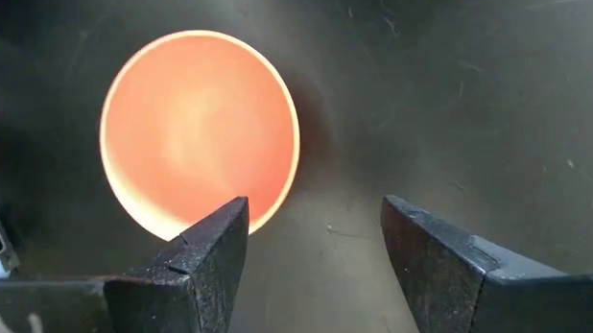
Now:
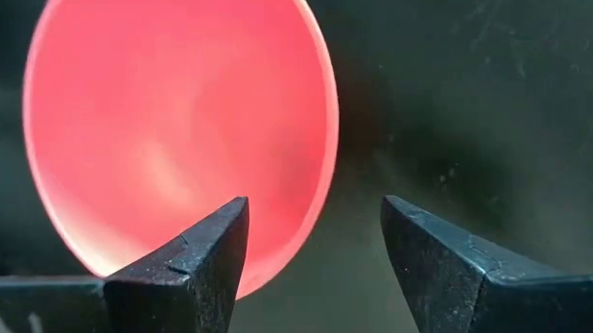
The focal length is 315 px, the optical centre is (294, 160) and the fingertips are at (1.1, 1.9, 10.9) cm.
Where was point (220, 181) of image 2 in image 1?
[220, 166]
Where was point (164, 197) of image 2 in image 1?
[181, 173]
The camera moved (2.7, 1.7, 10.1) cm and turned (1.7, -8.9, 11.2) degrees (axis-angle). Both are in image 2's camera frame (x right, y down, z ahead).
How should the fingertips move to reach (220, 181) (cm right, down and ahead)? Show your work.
In image 1: (220, 166)
Lens distortion: small
Without the rotation = (220, 166) rotated by (-1.7, 8.9, -11.2) degrees = (273, 184)
Disparity in x = 273 - 220 = 53 px
Pixels from centre = 273 - 294 = -21 px
Depth = (focal length · move right - pixels from centre · move ahead) / disparity = (315 · 2.7 - (-21) · 10.1) / 53 = (850.5 - (-212.1)) / 53 = 1062.6 / 53 = 20.0 cm
Right of the camera = (x - centre x) · depth / focal length = (220 - 294) · 20.0 / 315 = -4.7 cm
Down from the camera = (y - centre y) · depth / focal length = (181 - 160) · 20.0 / 315 = 1.3 cm
From the fingertips = (right, down, depth) - fingertips = (-4.7, 1.3, 20.0) - (1.1, 1.9, 10.9) = (-5.8, -0.6, 9.1) cm
Between the fingers? no
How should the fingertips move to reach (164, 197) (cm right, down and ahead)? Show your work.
In image 1: (181, 173)
Lens distortion: small
Without the rotation = (181, 173) rotated by (-1.7, 8.9, -11.2) degrees = (239, 198)
Disparity in x = 239 - 164 = 75 px
Pixels from centre = 239 - 294 = -55 px
Depth = (focal length · move right - pixels from centre · move ahead) / disparity = (315 · 2.7 - (-55) · 10.1) / 75 = (850.5 - (-555.5)) / 75 = 1406 / 75 = 18.7 cm
Right of the camera = (x - centre x) · depth / focal length = (164 - 294) · 18.7 / 315 = -7.7 cm
Down from the camera = (y - centre y) · depth / focal length = (197 - 160) · 18.7 / 315 = 2.2 cm
From the fingertips = (right, down, depth) - fingertips = (-7.7, 2.2, 18.7) - (1.1, 1.9, 10.9) = (-8.8, 0.3, 7.8) cm
Between the fingers? no
